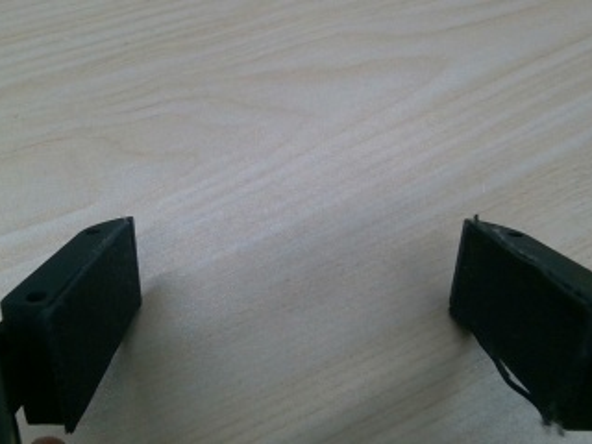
Q: Range to the spot at pixel (x=232, y=202)?
A: Measured from the camera, the spot at pixel (x=232, y=202) is 11.8 centimeters away.
Q: In three-dimensional space, how far apart are the spot at pixel (x=163, y=73) and the spot at pixel (x=320, y=63)?
A: The spot at pixel (x=163, y=73) and the spot at pixel (x=320, y=63) sit about 5.7 centimeters from each other.
Q: Of the spot at pixel (x=217, y=296) and the spot at pixel (x=313, y=102), which has the smaller depth?
A: Measured from the camera, the closer of the spot at pixel (x=217, y=296) and the spot at pixel (x=313, y=102) is the spot at pixel (x=217, y=296).
Q: What's the camera depth reading for the spot at pixel (x=163, y=73)?
A: The camera sees the spot at pixel (x=163, y=73) at a depth of 14.1 centimeters.
Q: Guess how far the spot at pixel (x=320, y=63) is from the lens.
A: The spot at pixel (x=320, y=63) has a depth from the camera of 14.8 centimeters.
Q: Distance of the spot at pixel (x=328, y=102) from the lens?
A: The distance between the lens and the spot at pixel (x=328, y=102) is 13.9 centimeters.
Q: At what distance from the camera does the spot at pixel (x=17, y=93) appear?
A: The camera is separated from the spot at pixel (x=17, y=93) by 13.3 centimeters.
